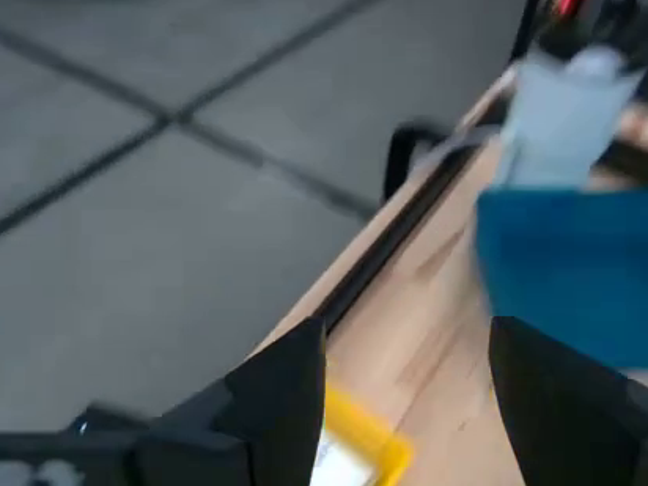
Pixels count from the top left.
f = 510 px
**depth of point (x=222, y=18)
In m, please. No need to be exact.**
Approx. 2.8 meters.

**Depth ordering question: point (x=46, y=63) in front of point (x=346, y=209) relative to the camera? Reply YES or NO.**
NO.

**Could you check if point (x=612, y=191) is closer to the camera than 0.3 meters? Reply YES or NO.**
NO.

